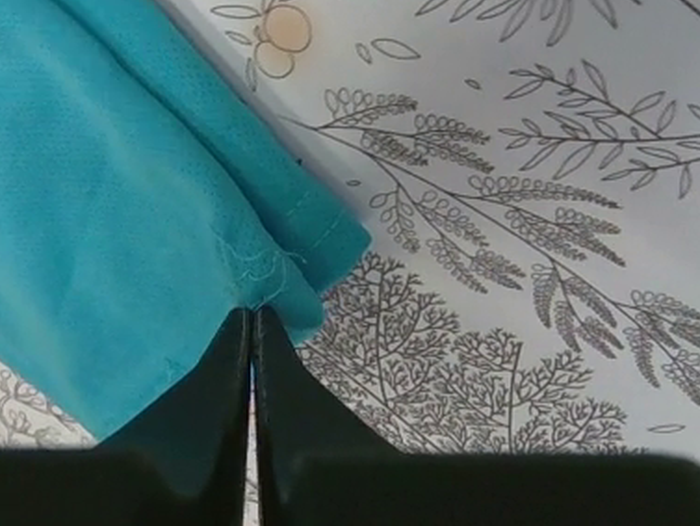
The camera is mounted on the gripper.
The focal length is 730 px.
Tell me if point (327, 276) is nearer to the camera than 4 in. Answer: no
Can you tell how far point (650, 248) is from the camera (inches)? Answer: It's 6.0 in away.
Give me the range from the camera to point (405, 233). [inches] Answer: That's 6.5 in.
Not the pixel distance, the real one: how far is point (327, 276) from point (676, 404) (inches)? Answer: Roughly 3.3 in.
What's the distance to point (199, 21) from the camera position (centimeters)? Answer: The depth is 14.7 cm.
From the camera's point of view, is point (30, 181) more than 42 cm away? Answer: no
